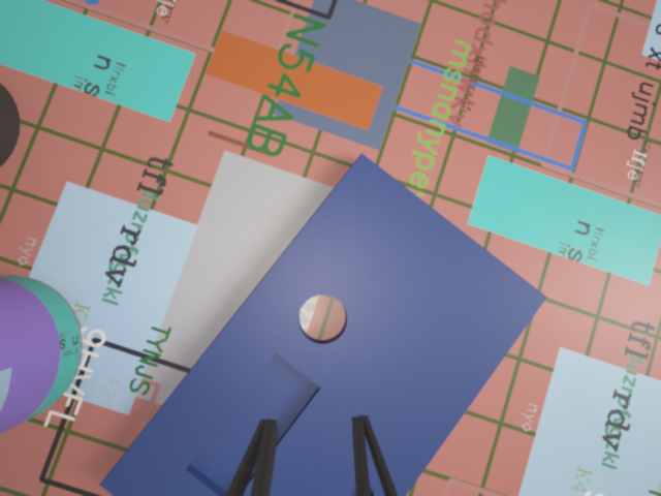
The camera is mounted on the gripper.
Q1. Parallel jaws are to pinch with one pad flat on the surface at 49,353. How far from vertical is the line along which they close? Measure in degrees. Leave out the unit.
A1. 90

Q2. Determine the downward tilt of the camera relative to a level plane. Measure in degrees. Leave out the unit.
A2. 86

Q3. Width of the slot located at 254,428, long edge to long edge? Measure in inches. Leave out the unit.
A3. 1.0

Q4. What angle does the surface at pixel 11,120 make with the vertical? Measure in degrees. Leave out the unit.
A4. 0

